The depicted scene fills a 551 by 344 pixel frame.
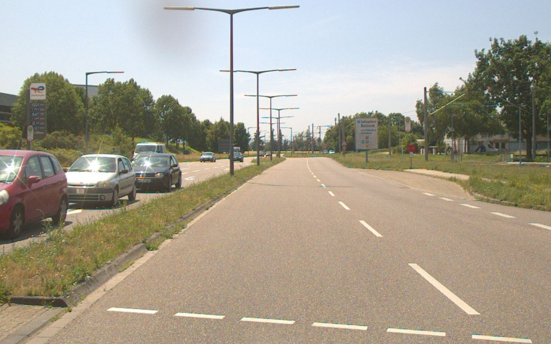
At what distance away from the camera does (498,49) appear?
234 feet

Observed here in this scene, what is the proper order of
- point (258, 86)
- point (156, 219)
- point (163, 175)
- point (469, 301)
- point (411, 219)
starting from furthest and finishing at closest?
1. point (258, 86)
2. point (163, 175)
3. point (411, 219)
4. point (156, 219)
5. point (469, 301)

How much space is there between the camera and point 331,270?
28.3 ft

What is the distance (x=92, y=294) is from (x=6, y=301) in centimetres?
88

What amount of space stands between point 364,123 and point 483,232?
2156 inches

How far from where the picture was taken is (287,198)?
2228 cm

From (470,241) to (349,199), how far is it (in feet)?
34.6

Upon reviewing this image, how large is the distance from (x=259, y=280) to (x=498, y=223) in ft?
28.8

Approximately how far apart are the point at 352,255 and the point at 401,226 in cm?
452

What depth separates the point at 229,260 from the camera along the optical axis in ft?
30.4

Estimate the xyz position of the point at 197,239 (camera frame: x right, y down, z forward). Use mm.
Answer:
(-1409, 1150, 11648)

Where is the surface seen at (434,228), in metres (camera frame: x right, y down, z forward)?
(3.33, 1.13, 13.47)

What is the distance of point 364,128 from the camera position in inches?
2649

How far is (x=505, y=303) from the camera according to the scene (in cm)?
670

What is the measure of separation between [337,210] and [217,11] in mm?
19936

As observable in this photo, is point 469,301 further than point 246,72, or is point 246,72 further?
point 246,72

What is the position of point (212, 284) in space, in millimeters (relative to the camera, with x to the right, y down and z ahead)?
(-755, 1273, 7751)

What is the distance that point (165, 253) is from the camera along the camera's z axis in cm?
993

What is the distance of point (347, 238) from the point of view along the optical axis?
1161cm

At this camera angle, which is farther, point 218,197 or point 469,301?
point 218,197

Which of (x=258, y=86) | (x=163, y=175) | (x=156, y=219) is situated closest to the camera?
(x=156, y=219)

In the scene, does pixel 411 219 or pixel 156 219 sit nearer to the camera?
pixel 156 219

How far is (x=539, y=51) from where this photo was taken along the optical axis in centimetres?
7149
